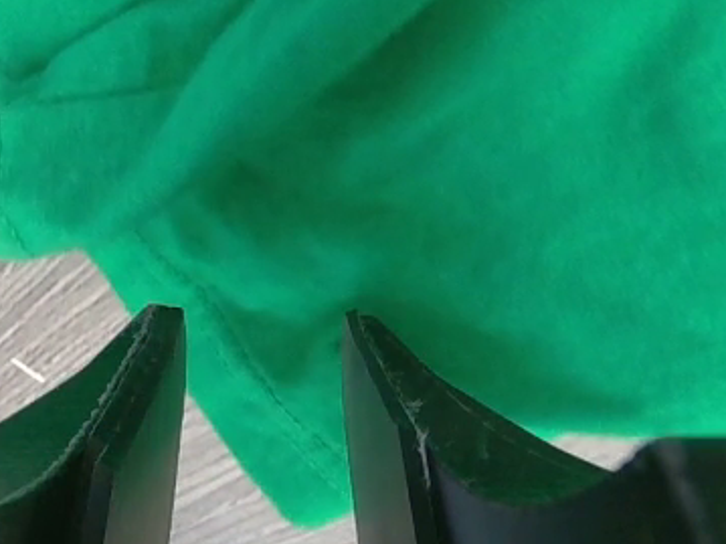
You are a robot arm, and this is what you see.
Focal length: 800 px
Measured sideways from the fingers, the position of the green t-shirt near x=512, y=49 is 0.038 m to the right.
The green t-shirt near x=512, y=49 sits 0.116 m from the camera.
